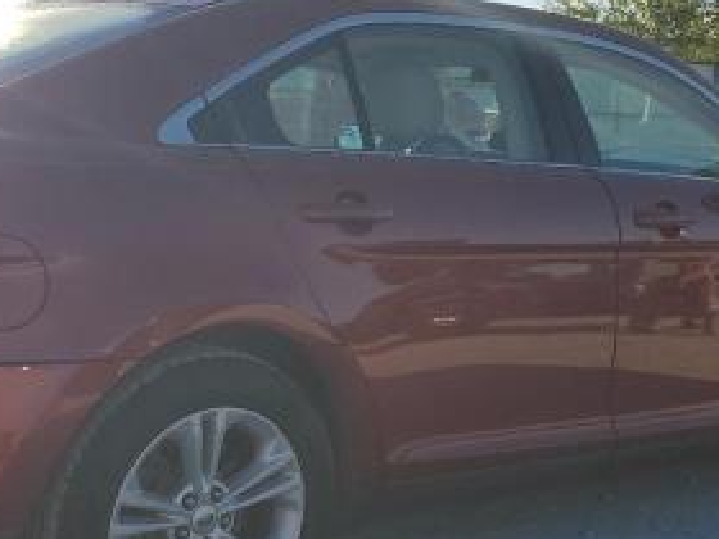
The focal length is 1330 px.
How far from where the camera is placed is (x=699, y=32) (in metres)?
32.3

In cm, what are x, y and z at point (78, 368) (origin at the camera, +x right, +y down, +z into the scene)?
(-57, 20, 267)

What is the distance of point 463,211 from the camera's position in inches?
135

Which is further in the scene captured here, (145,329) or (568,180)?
(568,180)

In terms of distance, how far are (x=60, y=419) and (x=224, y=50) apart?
99 cm

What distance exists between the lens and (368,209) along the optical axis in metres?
3.21

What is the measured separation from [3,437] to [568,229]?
1734mm

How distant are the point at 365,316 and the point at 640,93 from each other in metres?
1.51

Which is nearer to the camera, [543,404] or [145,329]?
[145,329]

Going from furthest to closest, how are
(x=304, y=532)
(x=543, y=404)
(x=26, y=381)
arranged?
(x=543, y=404) → (x=304, y=532) → (x=26, y=381)

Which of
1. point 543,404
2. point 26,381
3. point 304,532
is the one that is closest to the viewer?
point 26,381

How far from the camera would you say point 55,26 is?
3259 mm

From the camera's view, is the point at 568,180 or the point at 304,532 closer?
the point at 304,532

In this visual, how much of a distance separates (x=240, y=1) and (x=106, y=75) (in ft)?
1.55

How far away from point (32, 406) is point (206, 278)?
19.0 inches

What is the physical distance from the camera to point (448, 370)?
3.39m

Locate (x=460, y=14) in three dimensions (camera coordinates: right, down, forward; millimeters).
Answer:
(276, -700, 3717)

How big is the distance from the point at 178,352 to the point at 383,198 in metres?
0.69

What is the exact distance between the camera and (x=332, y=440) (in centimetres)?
325

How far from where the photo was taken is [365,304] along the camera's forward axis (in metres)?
3.18

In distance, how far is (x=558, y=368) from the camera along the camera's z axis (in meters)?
3.67

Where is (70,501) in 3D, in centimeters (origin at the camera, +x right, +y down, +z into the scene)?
(-60, 48, 270)

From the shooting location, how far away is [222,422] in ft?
9.64
